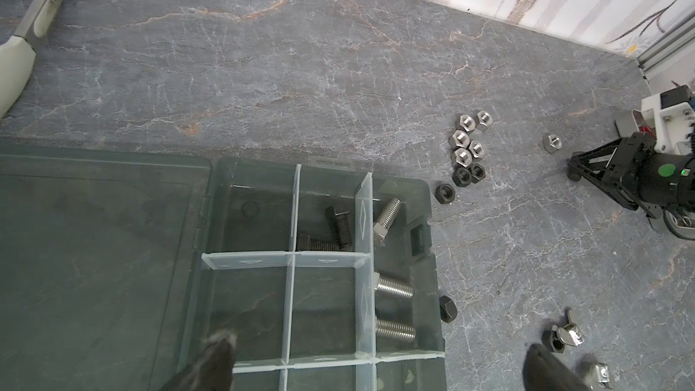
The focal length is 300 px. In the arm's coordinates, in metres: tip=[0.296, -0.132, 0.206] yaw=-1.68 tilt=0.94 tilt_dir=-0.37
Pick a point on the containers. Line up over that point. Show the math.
Containers: pixel (324, 305)
Spot straight below the gripper: (299, 343)
Error right in the image ~ 0.020 m
Error up in the image ~ 0.028 m
Image right, in the arm's axes = (cos(yaw), sin(yaw)) = (cos(-1.68), sin(-1.68)) = (-0.109, -0.994)
Image up, in the arm's axes = (-sin(yaw), cos(yaw)) = (0.994, -0.109)
Move = error right * image right + error up * image up = 0.020 * (-0.109, -0.994) + 0.028 * (0.994, -0.109) = (0.026, -0.023) m
Target = tip + move = (0.296, -0.132) + (0.026, -0.023) = (0.322, -0.155) m
Distance to move = sqrt(0.026**2 + (-0.023)**2) = 0.035 m
Lined up to begin with (within 0.02 m)? 0.035 >= 0.02, so no
